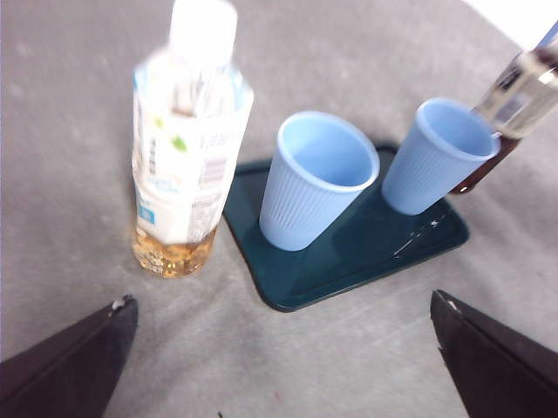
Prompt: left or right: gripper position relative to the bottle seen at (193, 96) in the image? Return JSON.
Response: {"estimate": "right"}

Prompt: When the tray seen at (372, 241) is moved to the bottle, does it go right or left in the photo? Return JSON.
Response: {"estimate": "left"}

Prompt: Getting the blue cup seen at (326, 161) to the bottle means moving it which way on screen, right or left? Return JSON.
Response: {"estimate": "left"}

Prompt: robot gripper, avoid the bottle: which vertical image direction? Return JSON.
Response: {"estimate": "down"}

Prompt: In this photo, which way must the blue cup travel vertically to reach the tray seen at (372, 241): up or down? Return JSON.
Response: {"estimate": "down"}

